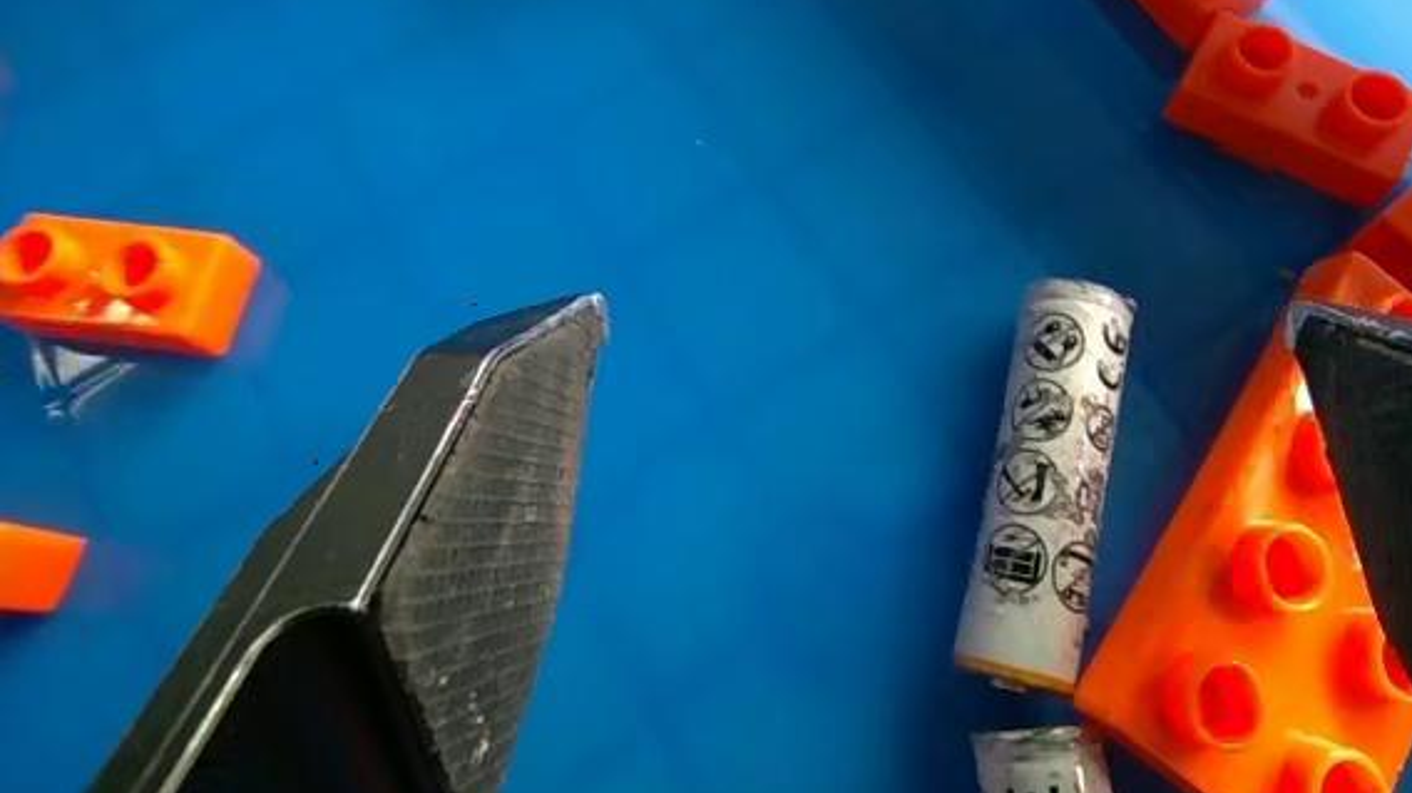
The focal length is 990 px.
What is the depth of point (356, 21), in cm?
18.2
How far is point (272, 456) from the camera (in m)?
0.15
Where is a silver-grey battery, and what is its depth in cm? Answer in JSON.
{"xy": [1025, 612], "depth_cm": 12.2}
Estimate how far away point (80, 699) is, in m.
0.14
